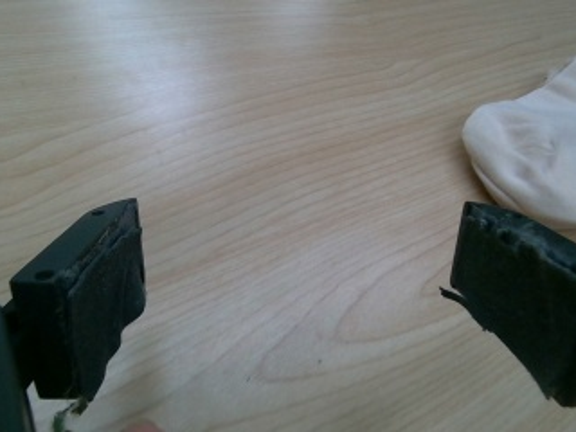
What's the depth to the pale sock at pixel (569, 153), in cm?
19.3 cm.
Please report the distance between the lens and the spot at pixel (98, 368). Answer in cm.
7.3 cm.
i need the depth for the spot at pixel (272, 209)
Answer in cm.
15.7 cm.
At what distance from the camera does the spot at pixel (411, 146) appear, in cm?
20.0 cm.
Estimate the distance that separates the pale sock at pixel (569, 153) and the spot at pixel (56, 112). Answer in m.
0.238 m.
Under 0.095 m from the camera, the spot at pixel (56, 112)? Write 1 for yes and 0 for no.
0
